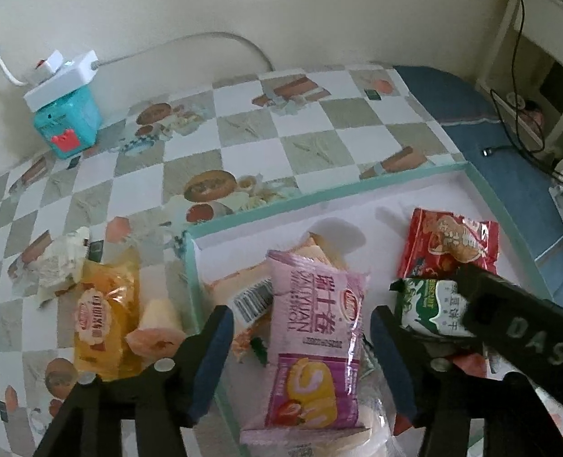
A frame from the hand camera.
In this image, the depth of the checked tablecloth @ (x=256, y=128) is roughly 31.1 cm.
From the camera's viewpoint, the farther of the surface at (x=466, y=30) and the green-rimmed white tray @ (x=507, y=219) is the surface at (x=466, y=30).
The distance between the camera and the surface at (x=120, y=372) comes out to 15.9 cm.
